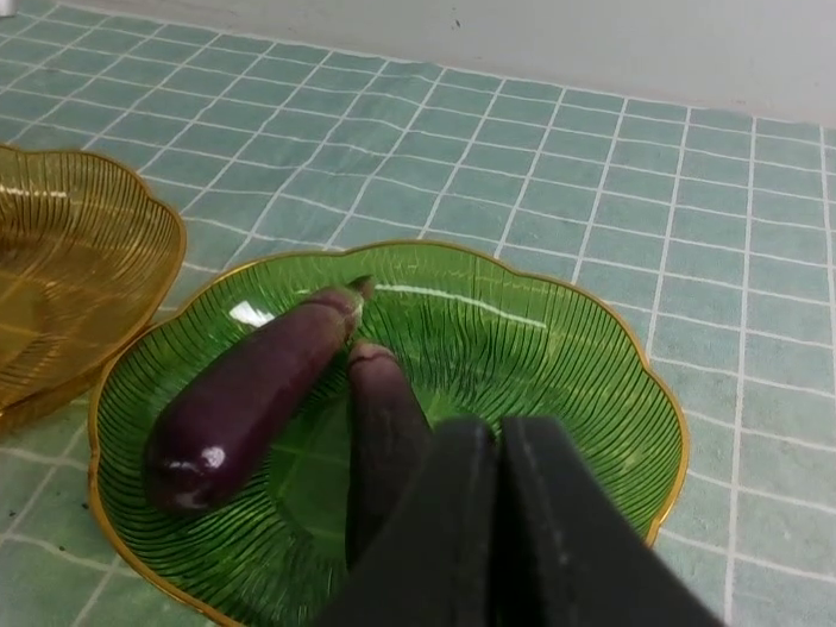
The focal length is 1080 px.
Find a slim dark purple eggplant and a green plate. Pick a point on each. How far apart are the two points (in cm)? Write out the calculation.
Slim dark purple eggplant: at (220, 422), depth: about 43.9 cm
Green plate: at (511, 345), depth: about 54.2 cm
Gap across the image: about 12.5 cm
Depth gap = 54.2 - 43.9 = 10.3 cm
Straight-line distance = sqrt(gap across the image^2 + depth gap^2) = sqrt(12.5^2 + 10.3^2) = 16.2 cm
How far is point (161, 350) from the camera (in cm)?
49.7
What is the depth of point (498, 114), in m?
0.78
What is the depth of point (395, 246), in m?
0.56
